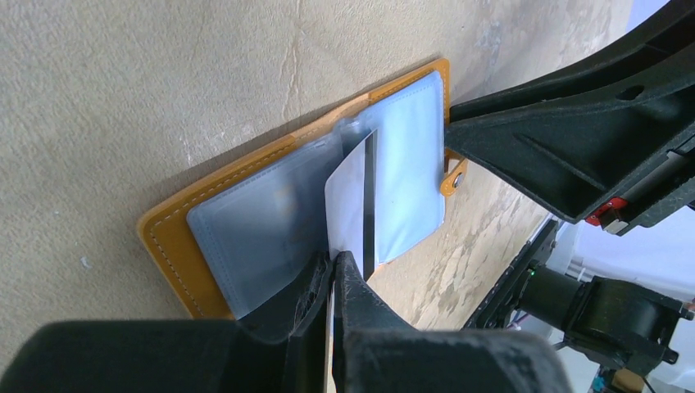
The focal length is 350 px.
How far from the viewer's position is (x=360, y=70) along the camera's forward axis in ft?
0.473

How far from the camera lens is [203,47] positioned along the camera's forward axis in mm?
99

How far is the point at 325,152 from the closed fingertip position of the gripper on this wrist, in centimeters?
4.5

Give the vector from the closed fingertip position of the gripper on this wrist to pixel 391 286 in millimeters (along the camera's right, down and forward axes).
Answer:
(33, 31, 79)

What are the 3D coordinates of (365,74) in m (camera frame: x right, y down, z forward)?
(0.005, -0.053, 0.147)

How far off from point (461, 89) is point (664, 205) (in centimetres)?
11.3

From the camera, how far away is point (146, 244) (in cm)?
10.4

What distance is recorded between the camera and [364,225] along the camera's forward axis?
0.163 metres

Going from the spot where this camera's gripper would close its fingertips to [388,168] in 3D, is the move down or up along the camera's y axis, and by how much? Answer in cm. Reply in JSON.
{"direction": "up", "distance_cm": 4.0}

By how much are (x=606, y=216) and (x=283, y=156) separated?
15.9 cm

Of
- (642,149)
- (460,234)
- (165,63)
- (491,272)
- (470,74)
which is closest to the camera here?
(165,63)

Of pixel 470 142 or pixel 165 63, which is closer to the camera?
pixel 165 63

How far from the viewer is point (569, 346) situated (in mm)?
384

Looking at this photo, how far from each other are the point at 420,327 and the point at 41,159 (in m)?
0.268

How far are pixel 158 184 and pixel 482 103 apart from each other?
15.9cm

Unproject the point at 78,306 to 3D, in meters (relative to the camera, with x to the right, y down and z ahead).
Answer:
(-0.078, 0.030, 0.099)

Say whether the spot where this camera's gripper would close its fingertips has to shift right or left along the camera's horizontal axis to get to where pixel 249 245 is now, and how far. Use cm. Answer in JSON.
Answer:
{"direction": "left", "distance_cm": 3.0}

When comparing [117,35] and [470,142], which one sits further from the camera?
[470,142]

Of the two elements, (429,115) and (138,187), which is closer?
(138,187)

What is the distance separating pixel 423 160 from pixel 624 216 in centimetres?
9.9

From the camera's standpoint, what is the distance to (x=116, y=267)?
0.103 m

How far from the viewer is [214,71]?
0.104 metres

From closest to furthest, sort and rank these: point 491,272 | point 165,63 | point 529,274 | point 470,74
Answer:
point 165,63 < point 470,74 < point 491,272 < point 529,274

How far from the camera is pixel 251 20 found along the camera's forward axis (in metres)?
0.106

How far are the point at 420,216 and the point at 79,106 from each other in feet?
0.517

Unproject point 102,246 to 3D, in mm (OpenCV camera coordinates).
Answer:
(-70, 13, 98)

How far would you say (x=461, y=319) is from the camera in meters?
0.359
